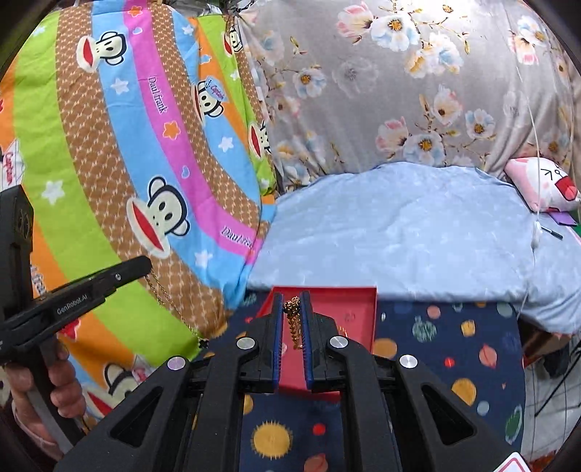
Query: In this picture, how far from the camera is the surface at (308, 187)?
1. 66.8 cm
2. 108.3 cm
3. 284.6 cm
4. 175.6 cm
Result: 2
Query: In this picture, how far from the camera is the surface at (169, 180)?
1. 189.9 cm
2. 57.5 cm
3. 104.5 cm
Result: 2
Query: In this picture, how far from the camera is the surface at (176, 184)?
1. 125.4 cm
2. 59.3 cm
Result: 2
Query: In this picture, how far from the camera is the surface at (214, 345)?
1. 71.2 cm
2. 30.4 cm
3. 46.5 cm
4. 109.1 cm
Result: 3
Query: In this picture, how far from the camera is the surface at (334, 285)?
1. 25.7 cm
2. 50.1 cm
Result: 2
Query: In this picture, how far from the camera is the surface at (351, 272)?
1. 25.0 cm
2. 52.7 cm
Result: 2
